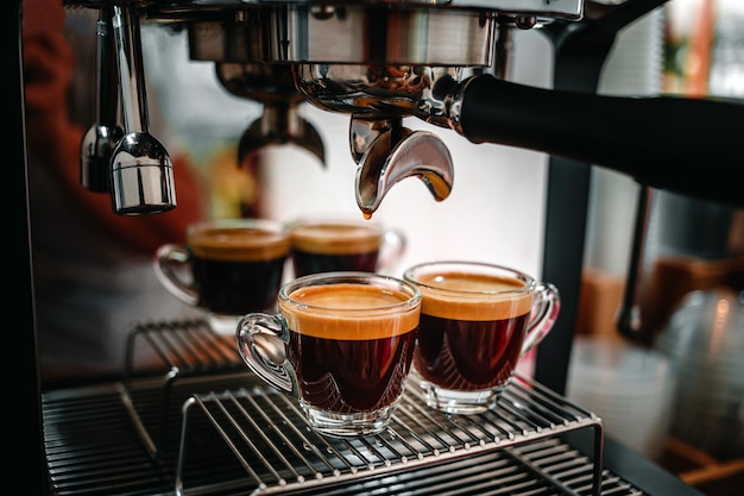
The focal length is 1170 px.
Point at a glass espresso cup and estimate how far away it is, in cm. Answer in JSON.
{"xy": [336, 349], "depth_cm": 50.4}
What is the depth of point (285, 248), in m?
0.662
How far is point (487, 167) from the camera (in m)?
0.754
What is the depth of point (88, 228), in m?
0.653
